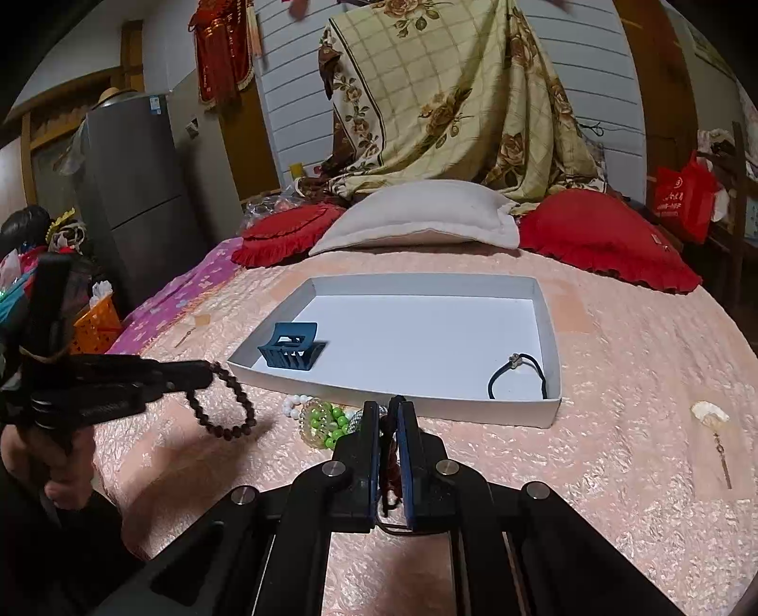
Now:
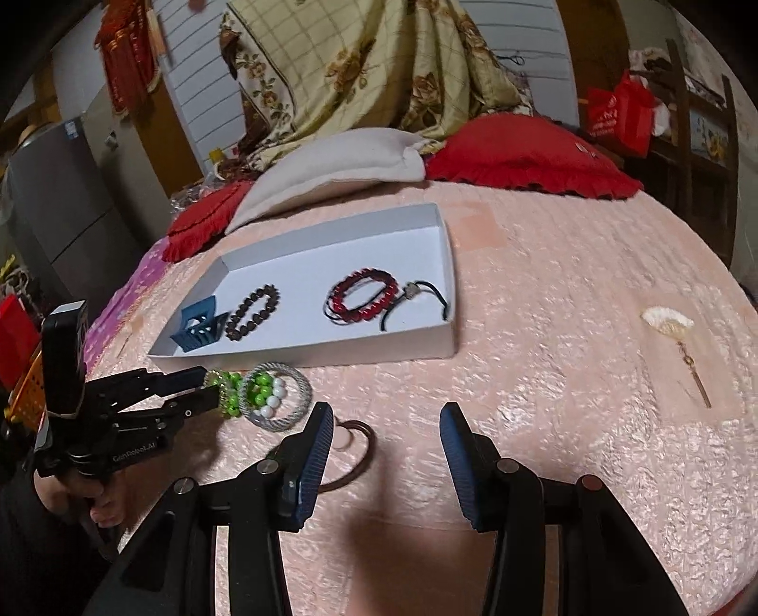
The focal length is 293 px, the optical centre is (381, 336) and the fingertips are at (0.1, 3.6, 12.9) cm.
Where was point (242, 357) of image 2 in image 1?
[342, 393]
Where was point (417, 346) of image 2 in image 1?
[522, 415]
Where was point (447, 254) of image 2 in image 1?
[551, 335]
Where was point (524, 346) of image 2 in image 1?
[604, 426]
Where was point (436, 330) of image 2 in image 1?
[543, 405]
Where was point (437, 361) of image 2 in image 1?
[536, 430]
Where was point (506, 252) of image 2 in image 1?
[592, 338]
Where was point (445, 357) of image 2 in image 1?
[543, 427]
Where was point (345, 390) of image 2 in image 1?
[455, 444]
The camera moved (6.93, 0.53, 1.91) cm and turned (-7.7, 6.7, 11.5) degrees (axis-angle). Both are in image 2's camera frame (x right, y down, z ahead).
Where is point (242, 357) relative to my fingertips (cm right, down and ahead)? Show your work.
Match in image 1: (342, 393)
Lens distortion: too large to triangulate
Depth ≈ 22.4 cm
Right of the camera ≈ -11.6 cm
Down from the camera ≈ 1.8 cm
Offset = (right, down, depth) - fingertips = (-11.6, 1.8, 22.4) - (0.1, 3.6, 12.9) = (-11.7, -1.8, 9.5) cm
Would closing now pinch that exact spot? no
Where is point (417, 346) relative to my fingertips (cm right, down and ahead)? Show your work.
Match in image 1: (522, 415)
Lens distortion: too large to triangulate
Depth ≈ 19.5 cm
Right of the camera = (x - centre x) × depth / focal length = (417 - 381) × 19.5 / 293 = 2.4 cm
Down from the camera = (y - centre y) × depth / focal length = (346 - 336) × 19.5 / 293 = 0.7 cm
Offset = (right, down, depth) - fingertips = (2.4, 0.7, 19.5) - (0.1, 3.6, 12.9) = (2.3, -2.9, 6.6) cm
Would closing now pinch that exact spot? no
